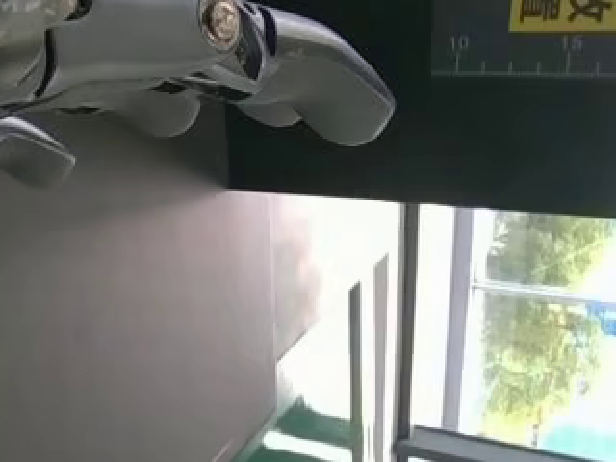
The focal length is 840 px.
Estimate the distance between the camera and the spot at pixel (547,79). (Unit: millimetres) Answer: 335 mm
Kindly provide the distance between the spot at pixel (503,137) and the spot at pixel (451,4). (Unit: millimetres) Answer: 54 mm
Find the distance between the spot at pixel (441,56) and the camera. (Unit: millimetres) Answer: 348 mm
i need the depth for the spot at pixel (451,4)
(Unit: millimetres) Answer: 340 mm
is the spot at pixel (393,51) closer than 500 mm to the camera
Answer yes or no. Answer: yes
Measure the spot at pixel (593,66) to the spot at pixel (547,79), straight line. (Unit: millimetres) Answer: 16 mm
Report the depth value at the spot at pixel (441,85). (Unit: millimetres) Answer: 352 mm
